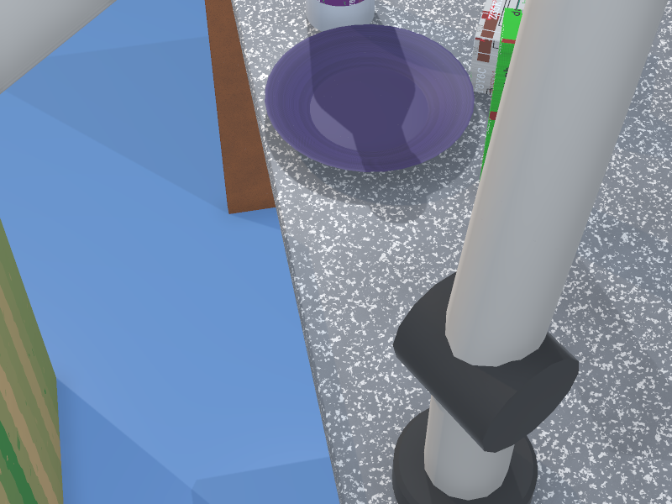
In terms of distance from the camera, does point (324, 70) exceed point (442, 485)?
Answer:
Yes
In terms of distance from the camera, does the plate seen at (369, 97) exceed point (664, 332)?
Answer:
Yes
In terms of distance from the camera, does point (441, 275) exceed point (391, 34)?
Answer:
No
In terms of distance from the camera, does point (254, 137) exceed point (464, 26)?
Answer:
Yes
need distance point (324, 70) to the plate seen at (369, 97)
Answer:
0.06 meters
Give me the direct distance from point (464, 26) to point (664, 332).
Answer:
0.43 meters
